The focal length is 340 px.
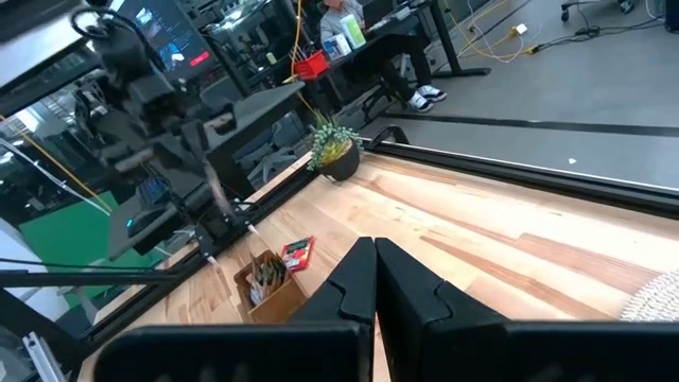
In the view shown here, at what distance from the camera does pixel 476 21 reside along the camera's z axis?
4.096m

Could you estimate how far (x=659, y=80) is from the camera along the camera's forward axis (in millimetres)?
1848

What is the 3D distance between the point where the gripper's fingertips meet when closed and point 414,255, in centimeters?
36.9

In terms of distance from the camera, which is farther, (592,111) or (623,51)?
(623,51)

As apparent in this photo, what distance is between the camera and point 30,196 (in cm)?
312.9

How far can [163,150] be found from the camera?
0.455 meters

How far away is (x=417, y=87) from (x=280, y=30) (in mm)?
1474

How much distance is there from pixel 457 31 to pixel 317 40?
2169 millimetres

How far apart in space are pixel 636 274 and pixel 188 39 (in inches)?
46.39

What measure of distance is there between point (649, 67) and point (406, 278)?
105.61 inches

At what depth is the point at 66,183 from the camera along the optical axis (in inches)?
126.45

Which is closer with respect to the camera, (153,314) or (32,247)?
(153,314)

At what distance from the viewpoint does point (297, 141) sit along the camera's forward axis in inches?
144.47

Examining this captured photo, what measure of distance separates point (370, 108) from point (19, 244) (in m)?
3.520

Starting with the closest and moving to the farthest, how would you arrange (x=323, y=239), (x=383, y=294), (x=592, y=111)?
(x=383, y=294) → (x=323, y=239) → (x=592, y=111)

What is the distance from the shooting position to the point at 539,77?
99.38 inches

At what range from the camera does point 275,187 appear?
0.890 metres

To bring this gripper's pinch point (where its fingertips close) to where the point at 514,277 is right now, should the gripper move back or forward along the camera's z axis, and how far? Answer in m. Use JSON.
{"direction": "forward", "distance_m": 0.253}

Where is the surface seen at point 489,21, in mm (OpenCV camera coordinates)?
(1707, -2019, 4051)

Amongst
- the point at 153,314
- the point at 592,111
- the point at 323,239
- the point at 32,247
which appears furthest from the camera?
the point at 32,247

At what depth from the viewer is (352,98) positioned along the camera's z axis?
3868mm

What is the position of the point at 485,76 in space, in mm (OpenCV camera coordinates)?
(1235, -1016, 3029)

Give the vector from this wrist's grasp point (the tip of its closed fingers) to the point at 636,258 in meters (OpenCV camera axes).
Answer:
(0.258, 0.043, 0.206)

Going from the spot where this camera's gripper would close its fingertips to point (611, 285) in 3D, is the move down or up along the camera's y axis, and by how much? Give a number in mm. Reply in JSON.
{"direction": "down", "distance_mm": 67}

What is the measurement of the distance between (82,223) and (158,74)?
330.7 cm

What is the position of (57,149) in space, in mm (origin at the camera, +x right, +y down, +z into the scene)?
(-2677, -396, 3156)

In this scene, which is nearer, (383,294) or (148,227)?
(383,294)
